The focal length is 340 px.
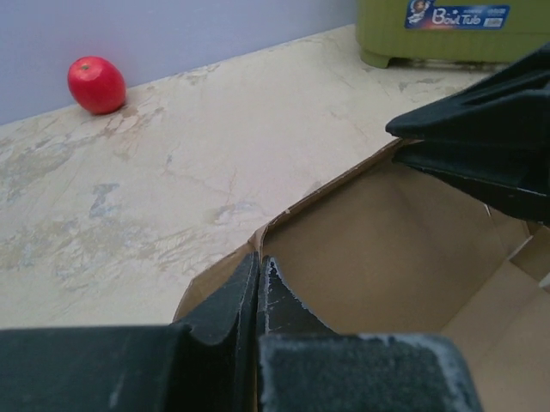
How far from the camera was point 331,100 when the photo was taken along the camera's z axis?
469mm

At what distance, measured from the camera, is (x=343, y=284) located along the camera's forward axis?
0.184 m

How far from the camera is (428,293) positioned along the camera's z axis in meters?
0.222

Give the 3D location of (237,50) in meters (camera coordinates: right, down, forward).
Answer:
(-0.077, -0.285, 0.599)

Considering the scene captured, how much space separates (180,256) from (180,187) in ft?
0.313

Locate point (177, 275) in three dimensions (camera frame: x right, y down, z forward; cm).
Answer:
(-9.2, 6.0, 30.0)

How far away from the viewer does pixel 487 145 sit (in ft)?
0.494

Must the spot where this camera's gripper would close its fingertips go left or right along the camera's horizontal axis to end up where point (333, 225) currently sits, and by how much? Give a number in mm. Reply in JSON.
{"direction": "right", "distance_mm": 37}

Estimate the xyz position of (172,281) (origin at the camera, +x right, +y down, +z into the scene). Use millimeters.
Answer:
(-96, 64, 296)

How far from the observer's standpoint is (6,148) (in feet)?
1.537

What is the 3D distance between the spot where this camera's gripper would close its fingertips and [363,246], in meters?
0.072

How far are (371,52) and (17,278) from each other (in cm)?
53.1

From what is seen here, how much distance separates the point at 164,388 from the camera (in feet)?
0.104

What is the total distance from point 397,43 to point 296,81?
154 mm

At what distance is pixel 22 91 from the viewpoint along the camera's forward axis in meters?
0.504

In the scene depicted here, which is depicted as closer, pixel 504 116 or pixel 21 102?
pixel 504 116

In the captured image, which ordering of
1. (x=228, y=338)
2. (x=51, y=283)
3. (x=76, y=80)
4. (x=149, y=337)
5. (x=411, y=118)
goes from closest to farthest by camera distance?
(x=149, y=337) → (x=228, y=338) → (x=411, y=118) → (x=51, y=283) → (x=76, y=80)

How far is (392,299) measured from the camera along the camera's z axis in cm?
20.4

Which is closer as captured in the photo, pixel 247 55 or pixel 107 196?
pixel 107 196

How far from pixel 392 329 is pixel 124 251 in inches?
9.95

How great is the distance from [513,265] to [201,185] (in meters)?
0.306

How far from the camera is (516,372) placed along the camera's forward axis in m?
0.223

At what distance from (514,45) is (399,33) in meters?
0.147

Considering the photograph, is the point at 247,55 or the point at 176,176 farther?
the point at 247,55

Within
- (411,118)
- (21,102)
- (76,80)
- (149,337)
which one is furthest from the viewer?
(21,102)

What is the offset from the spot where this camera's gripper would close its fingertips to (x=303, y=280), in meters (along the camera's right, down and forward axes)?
(0.020, 0.012, 0.021)

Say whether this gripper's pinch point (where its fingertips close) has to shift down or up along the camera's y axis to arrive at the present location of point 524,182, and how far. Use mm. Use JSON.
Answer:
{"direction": "up", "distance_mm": 37}
